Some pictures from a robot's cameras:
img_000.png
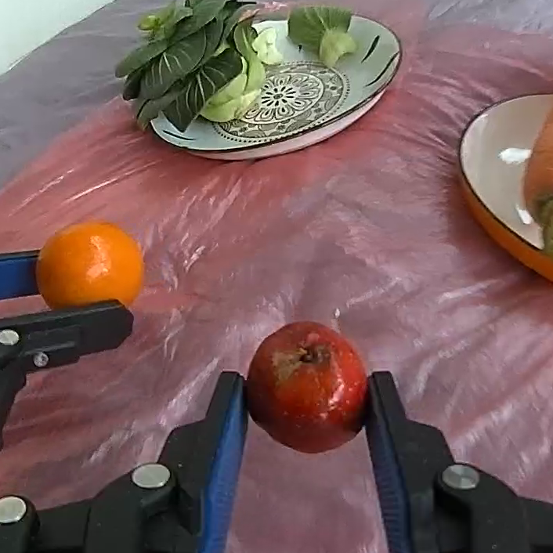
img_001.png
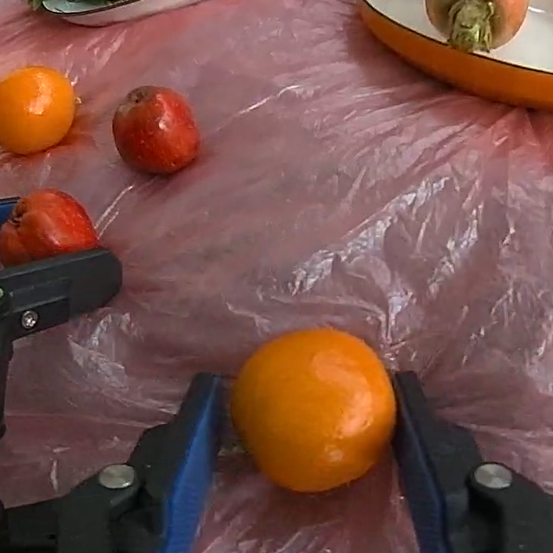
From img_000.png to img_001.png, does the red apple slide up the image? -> yes
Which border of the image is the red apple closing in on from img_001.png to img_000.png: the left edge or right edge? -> right edge
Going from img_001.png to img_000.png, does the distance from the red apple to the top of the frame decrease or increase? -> increase
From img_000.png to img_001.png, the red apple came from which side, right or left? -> right
